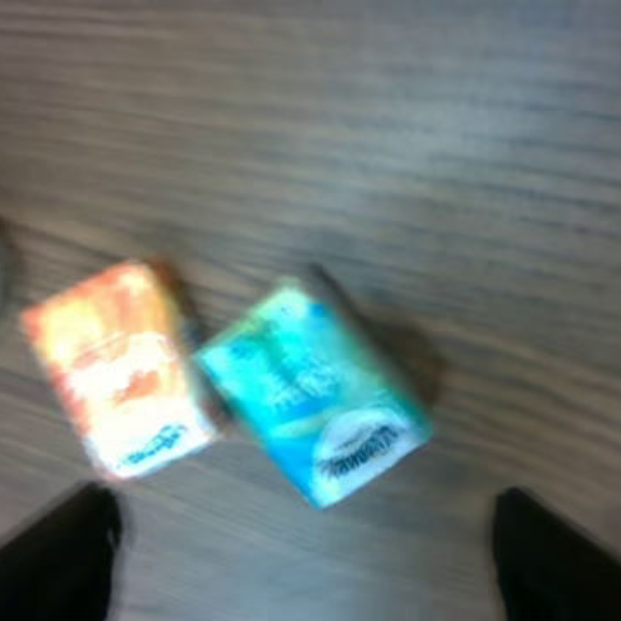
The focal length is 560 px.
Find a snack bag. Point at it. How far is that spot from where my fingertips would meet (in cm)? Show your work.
Where the fingertips would meet: pixel (316, 513), depth ≈ 9.5 cm
Snack bag: pixel (106, 328), depth ≈ 20.4 cm
Ahead = object depth − fingertip depth = 20.4 − 9.5 = 10.9 cm
Right of the fingertips ≈ -7.7 cm
Down from the fingertips ≈ -2.7 cm
Total distance = √(ahead² + right² + down²) = √(10.9² + (-7.7)² + (-2.7)²) = 13.6 cm
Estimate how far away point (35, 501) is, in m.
0.255
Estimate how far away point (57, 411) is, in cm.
24.5
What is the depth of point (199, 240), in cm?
22.1
